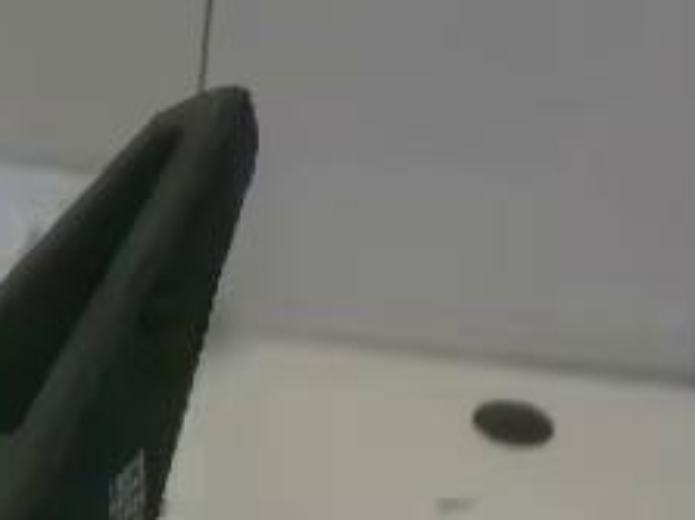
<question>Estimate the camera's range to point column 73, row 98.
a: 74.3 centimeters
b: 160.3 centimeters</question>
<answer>a</answer>
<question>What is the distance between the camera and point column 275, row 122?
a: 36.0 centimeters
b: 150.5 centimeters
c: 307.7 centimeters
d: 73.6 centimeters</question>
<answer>d</answer>
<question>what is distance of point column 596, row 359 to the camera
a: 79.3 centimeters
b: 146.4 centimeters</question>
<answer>a</answer>
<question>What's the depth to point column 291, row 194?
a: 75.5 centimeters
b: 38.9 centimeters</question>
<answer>a</answer>
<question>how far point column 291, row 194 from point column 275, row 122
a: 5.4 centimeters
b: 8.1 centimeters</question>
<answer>a</answer>
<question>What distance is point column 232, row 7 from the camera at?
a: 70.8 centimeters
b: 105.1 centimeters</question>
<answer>a</answer>
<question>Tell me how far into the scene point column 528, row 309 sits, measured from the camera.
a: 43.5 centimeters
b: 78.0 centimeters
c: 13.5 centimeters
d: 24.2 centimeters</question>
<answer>b</answer>
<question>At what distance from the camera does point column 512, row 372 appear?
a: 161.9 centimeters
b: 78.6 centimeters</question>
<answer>b</answer>
